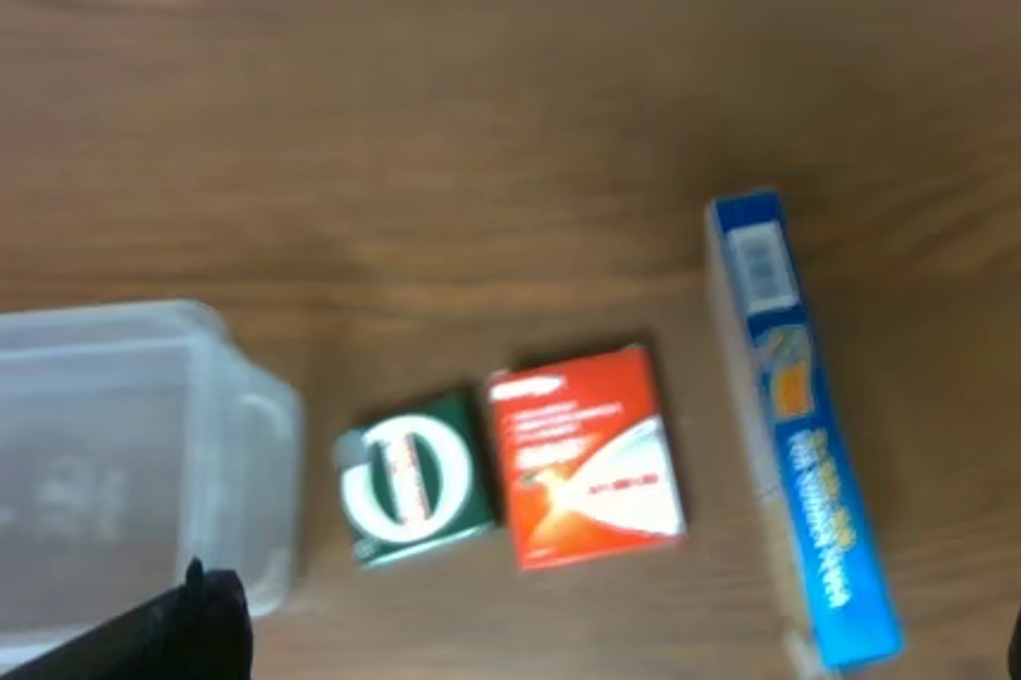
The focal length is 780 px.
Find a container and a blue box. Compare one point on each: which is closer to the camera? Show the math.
Container: at (87, 433), depth ~ 38.6 cm
Blue box: at (795, 452), depth ~ 26.7 cm
Compare the depths: 26.7 < 38.6
Answer: blue box
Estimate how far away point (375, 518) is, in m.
0.344
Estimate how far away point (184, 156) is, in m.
0.423
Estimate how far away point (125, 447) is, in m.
0.383
